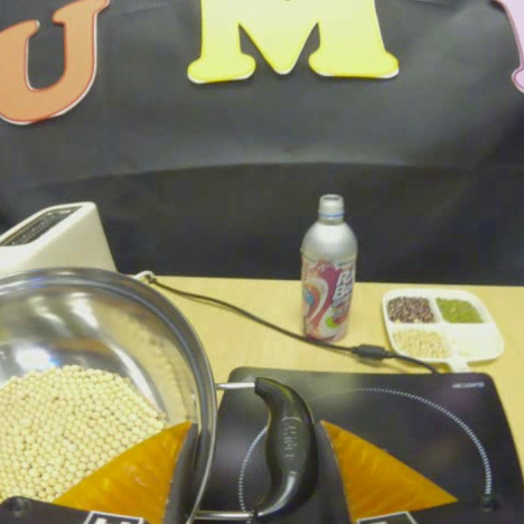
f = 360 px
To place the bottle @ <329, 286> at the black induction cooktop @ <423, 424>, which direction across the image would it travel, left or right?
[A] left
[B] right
[B] right
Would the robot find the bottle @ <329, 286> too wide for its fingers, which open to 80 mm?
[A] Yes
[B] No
[B] No
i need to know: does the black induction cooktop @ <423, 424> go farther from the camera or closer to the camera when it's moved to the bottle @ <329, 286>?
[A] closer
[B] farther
[B] farther
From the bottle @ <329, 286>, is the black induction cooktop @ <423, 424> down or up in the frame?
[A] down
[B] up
[A] down
